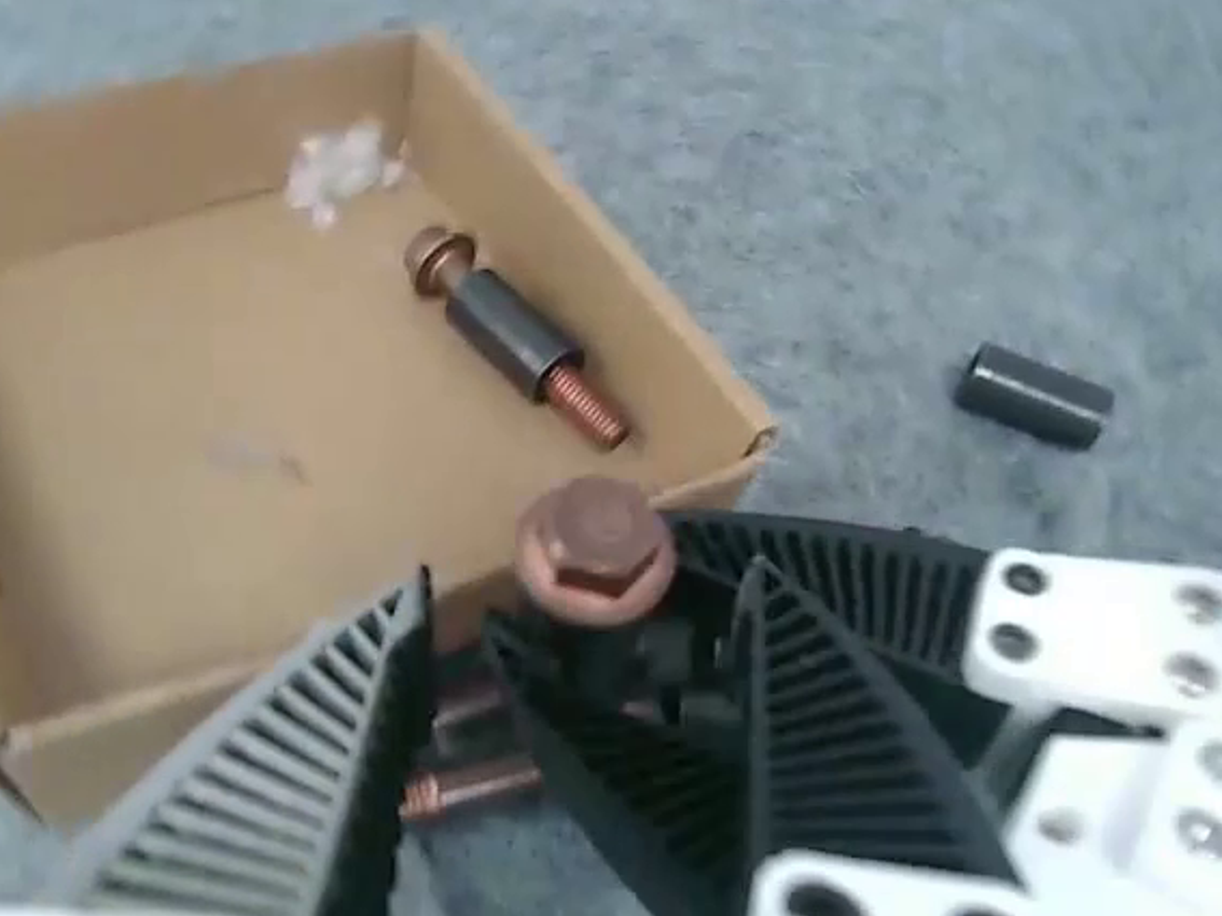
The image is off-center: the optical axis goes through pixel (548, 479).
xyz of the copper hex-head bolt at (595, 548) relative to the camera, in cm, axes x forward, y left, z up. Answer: [12.3, -0.6, -0.9]
